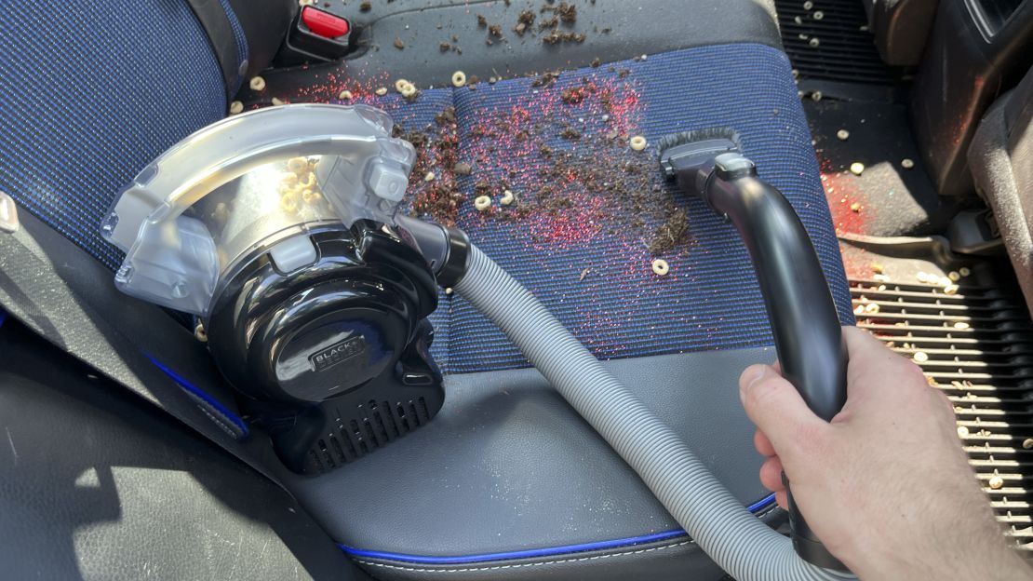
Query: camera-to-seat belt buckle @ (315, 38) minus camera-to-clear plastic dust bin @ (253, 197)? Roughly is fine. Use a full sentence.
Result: Along the optical axis, the seat belt buckle @ (315, 38) is offset behind the clear plastic dust bin @ (253, 197) by 35 cm.
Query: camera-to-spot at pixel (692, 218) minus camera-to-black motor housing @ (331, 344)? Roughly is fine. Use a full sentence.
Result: Along the optical axis, the spot at pixel (692, 218) is offset behind the black motor housing @ (331, 344) by 22 cm.
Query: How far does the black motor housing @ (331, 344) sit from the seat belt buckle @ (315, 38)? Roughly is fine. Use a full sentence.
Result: Taking depth into account, the seat belt buckle @ (315, 38) and the black motor housing @ (331, 344) are 43 cm apart.
